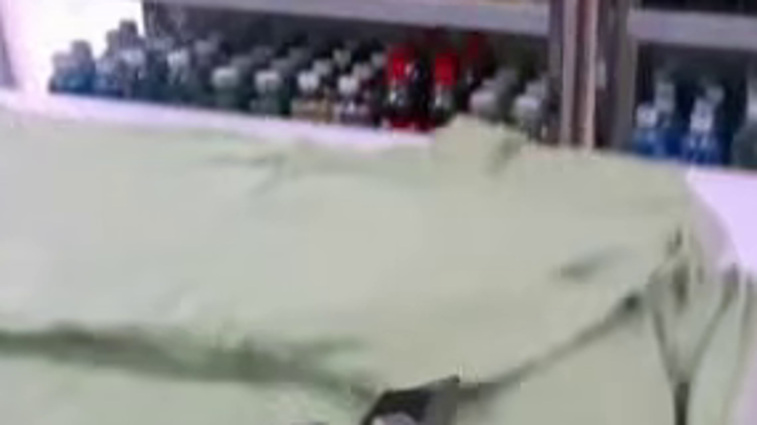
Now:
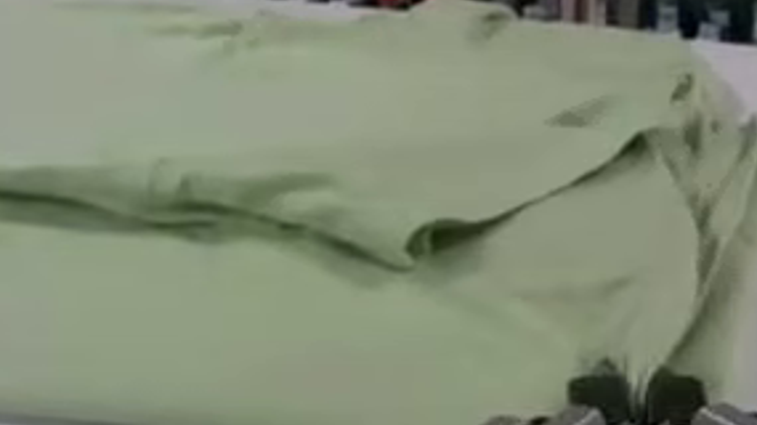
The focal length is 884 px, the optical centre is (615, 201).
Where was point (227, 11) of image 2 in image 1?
[270, 139]
